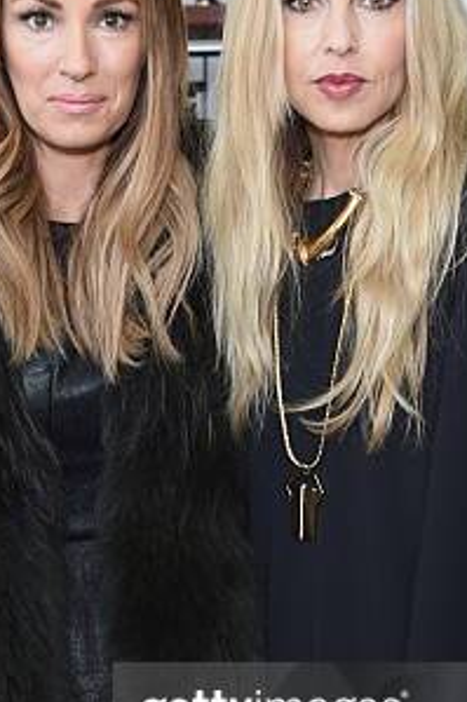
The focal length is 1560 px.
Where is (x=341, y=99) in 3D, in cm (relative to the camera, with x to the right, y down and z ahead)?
(10, -24, 150)

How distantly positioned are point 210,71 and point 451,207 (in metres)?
2.77

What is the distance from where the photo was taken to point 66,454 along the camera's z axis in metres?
1.48

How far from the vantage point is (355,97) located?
1.50 m

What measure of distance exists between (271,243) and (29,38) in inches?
11.6

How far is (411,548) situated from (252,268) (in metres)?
0.31

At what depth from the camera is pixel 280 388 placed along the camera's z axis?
1.51 m

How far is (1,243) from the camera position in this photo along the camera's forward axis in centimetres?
146

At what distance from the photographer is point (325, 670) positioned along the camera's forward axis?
1500 millimetres

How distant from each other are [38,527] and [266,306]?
303 mm

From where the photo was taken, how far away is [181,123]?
1.61 metres

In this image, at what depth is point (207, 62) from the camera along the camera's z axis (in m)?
4.00

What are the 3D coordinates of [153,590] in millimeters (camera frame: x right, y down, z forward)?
(-74, 221, 1437)

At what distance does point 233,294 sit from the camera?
1.50 metres

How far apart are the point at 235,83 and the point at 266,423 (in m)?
0.34

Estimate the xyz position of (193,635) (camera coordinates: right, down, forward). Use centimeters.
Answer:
(-4, 27, 146)

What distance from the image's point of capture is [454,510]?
1422 millimetres

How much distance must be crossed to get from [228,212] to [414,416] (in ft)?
0.91
